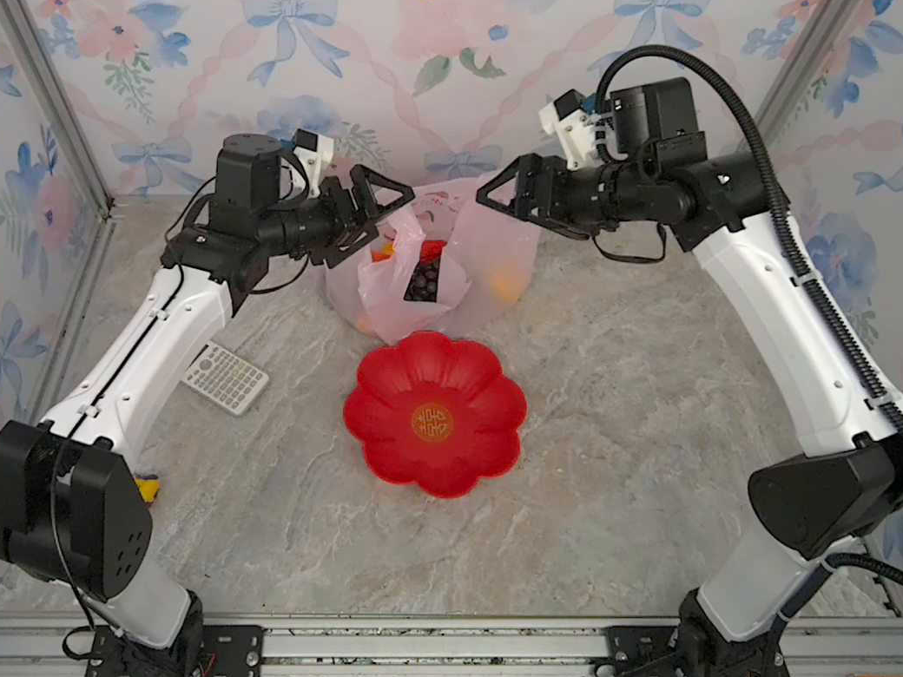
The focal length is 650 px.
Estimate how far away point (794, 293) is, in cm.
48.2
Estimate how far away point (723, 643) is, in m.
0.641
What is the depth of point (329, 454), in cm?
92.3
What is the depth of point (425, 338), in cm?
99.9
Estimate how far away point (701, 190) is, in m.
0.511
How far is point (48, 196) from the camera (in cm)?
109.5
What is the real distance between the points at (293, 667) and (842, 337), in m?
0.670
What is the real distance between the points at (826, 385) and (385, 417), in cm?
59.7
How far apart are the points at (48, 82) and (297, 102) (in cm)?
40.0
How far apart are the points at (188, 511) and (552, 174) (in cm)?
63.9
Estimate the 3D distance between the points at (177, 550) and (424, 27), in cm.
83.5
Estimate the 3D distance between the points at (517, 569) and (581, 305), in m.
0.452
